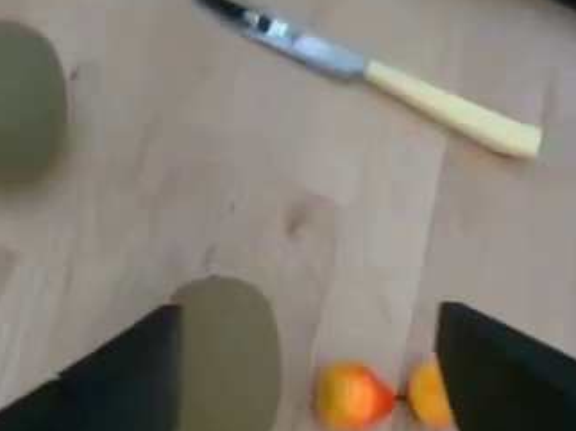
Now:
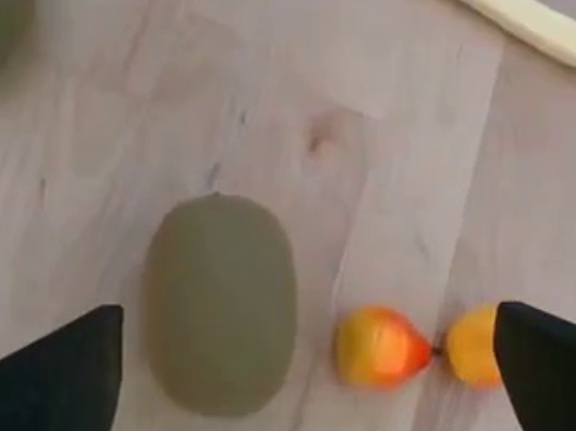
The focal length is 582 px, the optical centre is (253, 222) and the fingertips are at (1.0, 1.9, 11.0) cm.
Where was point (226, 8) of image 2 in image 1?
[216, 118]
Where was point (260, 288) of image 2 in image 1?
[249, 352]
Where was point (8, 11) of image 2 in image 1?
[45, 132]
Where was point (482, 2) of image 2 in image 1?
[426, 105]
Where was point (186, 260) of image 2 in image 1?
[191, 330]
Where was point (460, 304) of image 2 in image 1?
[419, 357]
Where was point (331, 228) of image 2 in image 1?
[308, 299]
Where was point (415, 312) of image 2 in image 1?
[381, 366]
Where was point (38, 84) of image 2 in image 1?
[66, 188]
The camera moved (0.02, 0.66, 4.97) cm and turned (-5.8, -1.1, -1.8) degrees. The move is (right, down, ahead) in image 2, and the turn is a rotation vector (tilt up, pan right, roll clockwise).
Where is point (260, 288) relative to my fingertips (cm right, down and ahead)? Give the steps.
Match in image 1: (249, 352)
Lens distortion: small
Without the rotation = (249, 352) rotated by (5.8, 1.1, 1.8) degrees = (257, 291)
Parallax in x = 257 - 260 = -3 px, too small to triangulate
Estimated depth ~ 17.9 cm
Right of the camera = (x - centre x) * depth / focal length = (260 - 253) * 17.9 / 582 = 0.2 cm
Down from the camera = (y - centre y) * depth / focal length = (288 - 222) * 17.9 / 582 = 2.0 cm
From the fingertips = (right, down, depth) - fingertips = (0.2, 2.0, 17.9) - (1.0, 1.9, 11.0) = (-0.8, 0.1, 6.9) cm
Is that point where the fingertips would close? no
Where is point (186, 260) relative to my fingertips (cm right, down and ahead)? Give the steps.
Match in image 1: (191, 330)
Lens distortion: small
Without the rotation = (191, 330) rotated by (5.8, 1.1, 1.8) degrees = (201, 268)
Parallax in x = 201 - 186 = 15 px
Pixels from centre = 201 - 253 = -52 px
Depth = (focal length * move right - pixels from centre * move ahead) / parallax = (582 * 0.02 - (-52) * 4.97) / 15 = (11.64 - (-258.44)) / 15 = 270.08 / 15 = 18.0 cm
Right of the camera = (x - centre x) * depth / focal length = (186 - 253) * 18.0 / 582 = -2.1 cm
Down from the camera = (y - centre y) * depth / focal length = (260 - 222) * 18.0 / 582 = 1.2 cm
From the fingertips = (right, down, depth) - fingertips = (-2.1, 1.2, 18.0) - (1.0, 1.9, 11.0) = (-3.1, -0.7, 7.0) cm
Is that point where the fingertips would close? no
